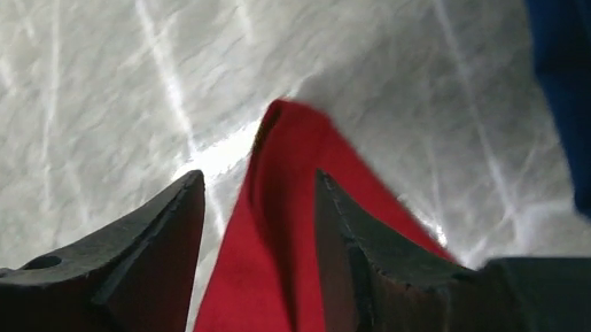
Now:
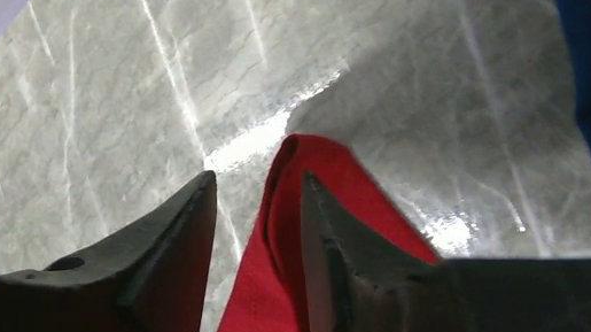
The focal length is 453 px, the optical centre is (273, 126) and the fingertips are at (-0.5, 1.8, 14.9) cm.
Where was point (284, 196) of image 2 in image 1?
[271, 158]
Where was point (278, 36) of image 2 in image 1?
[262, 11]
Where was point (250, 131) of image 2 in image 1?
[234, 105]
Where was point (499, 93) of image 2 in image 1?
[466, 59]
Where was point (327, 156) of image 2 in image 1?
[309, 124]
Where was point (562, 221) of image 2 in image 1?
[524, 176]
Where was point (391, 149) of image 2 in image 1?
[369, 116]
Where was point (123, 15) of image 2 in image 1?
out of view
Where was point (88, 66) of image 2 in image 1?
[73, 45]
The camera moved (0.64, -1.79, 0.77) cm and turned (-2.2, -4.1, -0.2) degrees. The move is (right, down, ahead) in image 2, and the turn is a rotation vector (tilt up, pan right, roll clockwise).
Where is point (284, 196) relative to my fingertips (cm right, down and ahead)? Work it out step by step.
Same point in image 1: (271, 158)
Lens distortion: small
Without the rotation = (271, 158) rotated by (2.2, 4.1, 0.2) degrees = (303, 141)
Parallax in y = 141 - 196 = -55 px
Pixels from centre = 141 - 126 = 15 px
Depth = (focal length * move down - pixels from centre * move ahead) / parallax = (453 * (-1.79) - 15 * 0.77) / (-55) = (-810.87 - 11.55) / (-55) = -822.42 / (-55) = 15.0 cm
Right of the camera = (x - centre x) * depth / focal length = (284 - 273) * 15.0 / 453 = 0.4 cm
Down from the camera = (y - centre y) * depth / focal length = (196 - 126) * 15.0 / 453 = 2.3 cm
From the fingertips = (right, down, depth) - fingertips = (0.4, 2.3, 15.0) - (-0.5, 1.8, 14.9) = (0.9, 0.5, 0.1) cm
Is that point where the fingertips would close? yes
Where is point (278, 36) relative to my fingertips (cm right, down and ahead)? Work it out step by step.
Same point in image 1: (262, 11)
Lens distortion: small
Without the rotation = (262, 11) rotated by (2.2, 4.1, 0.2) degrees = (295, -8)
Parallax in y = -8 - 36 = -44 px
Pixels from centre = -8 - 126 = -134 px
Depth = (focal length * move down - pixels from centre * move ahead) / parallax = (453 * (-1.79) - (-134) * 0.77) / (-44) = (-810.87 - (-103.18)) / (-44) = -707.69 / (-44) = 16.1 cm
Right of the camera = (x - centre x) * depth / focal length = (278 - 273) * 16.1 / 453 = 0.2 cm
Down from the camera = (y - centre y) * depth / focal length = (36 - 126) * 16.1 / 453 = -3.2 cm
From the fingertips = (right, down, depth) - fingertips = (0.2, -3.2, 16.1) - (-0.5, 1.8, 14.9) = (0.7, -5.0, 1.2) cm
Is that point where the fingertips would close? no
